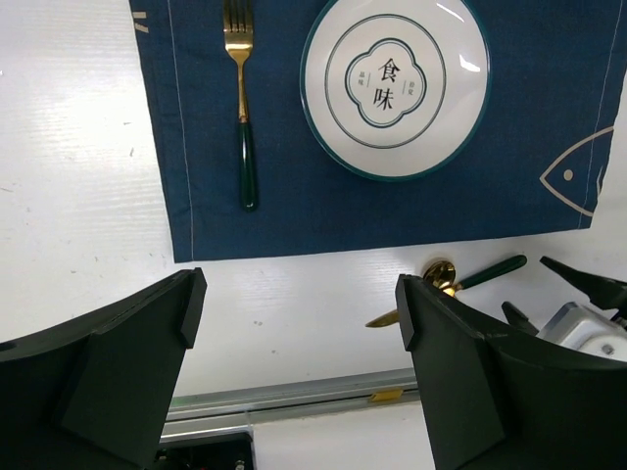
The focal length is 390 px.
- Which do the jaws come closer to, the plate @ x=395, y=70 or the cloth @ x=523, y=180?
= plate
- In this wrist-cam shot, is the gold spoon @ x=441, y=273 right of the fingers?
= yes
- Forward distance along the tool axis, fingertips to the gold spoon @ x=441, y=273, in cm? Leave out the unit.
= 16.0
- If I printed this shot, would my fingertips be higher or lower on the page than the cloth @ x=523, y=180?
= lower
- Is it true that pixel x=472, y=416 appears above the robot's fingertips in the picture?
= no
